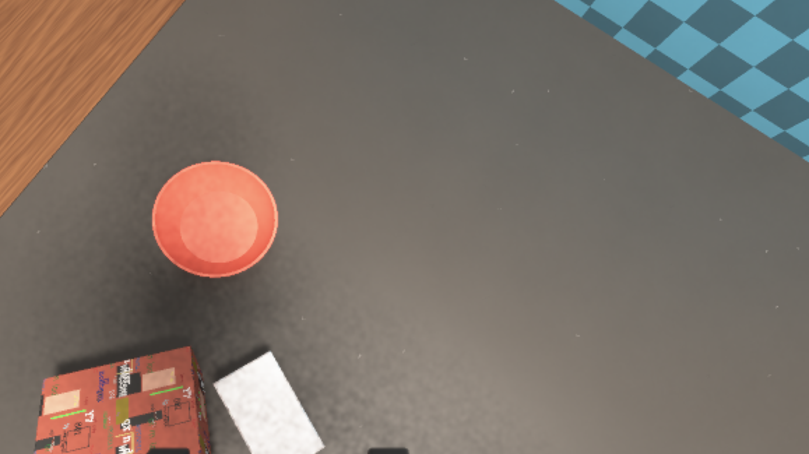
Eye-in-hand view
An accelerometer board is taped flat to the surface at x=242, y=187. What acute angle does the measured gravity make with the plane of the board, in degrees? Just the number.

38

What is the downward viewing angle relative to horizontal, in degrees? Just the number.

68

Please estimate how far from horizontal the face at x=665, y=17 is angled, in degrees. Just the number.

90

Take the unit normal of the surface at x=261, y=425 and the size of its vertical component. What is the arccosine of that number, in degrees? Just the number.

0

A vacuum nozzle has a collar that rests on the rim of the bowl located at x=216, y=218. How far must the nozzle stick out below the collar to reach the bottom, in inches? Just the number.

0.8

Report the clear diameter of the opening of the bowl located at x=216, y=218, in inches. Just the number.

3.3

